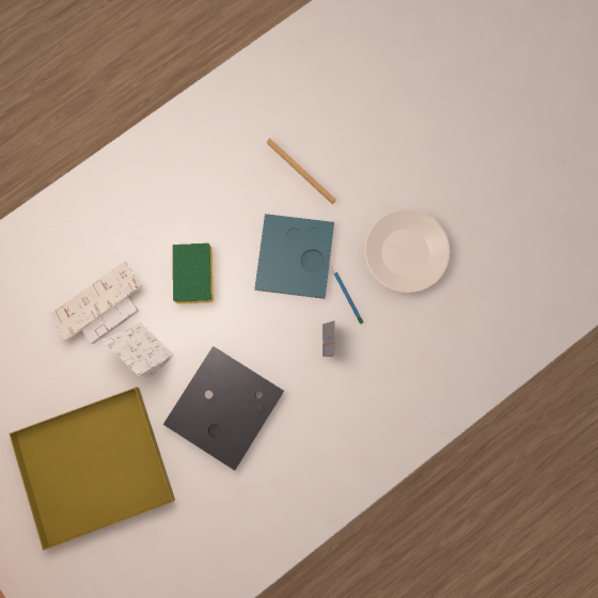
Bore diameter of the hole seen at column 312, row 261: 4.5 cm
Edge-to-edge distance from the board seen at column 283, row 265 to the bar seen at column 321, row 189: 3.7 cm
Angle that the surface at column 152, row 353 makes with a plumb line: 30 deg
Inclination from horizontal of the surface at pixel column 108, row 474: 0 deg
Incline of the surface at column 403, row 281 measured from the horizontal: 30 deg
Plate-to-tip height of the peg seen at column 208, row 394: 0.8 cm
